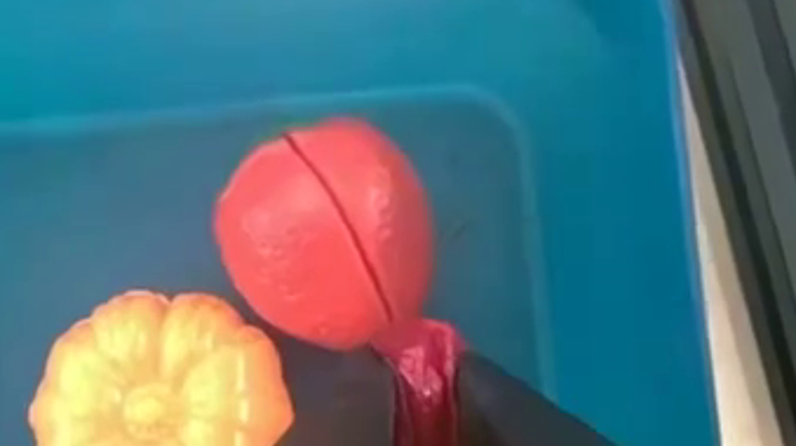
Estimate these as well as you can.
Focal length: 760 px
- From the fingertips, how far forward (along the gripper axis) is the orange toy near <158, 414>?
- 0.029 m
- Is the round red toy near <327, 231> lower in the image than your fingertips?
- no
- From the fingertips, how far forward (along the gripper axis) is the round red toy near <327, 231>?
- 0.044 m
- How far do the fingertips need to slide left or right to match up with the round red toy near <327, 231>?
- left by 0.012 m
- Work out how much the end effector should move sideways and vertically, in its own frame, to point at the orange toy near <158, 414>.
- left by 0.044 m, down by 0.020 m
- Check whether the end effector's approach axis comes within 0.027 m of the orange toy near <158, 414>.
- no
